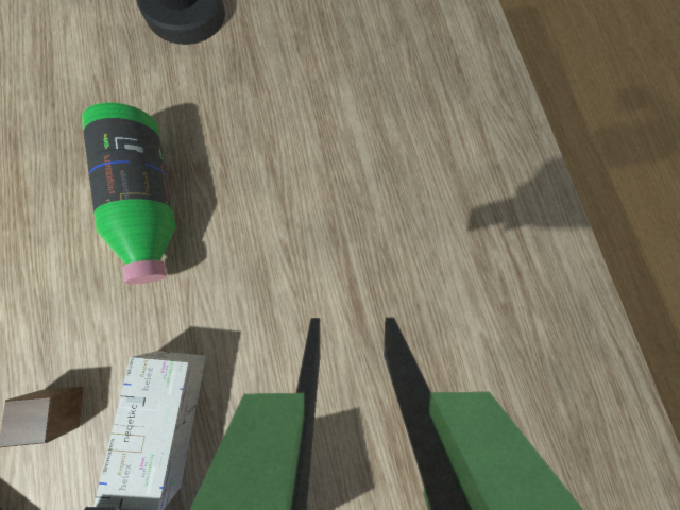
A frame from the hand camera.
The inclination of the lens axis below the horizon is 77 degrees.
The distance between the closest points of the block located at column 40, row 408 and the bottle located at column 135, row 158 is 9.6 cm.
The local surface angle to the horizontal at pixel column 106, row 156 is 2 degrees.
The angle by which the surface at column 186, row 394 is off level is 89 degrees.
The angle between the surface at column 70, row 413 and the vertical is 0 degrees.
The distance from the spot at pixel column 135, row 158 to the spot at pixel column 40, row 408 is 20.7 cm.
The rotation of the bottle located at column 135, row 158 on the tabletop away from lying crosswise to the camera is 75 degrees.
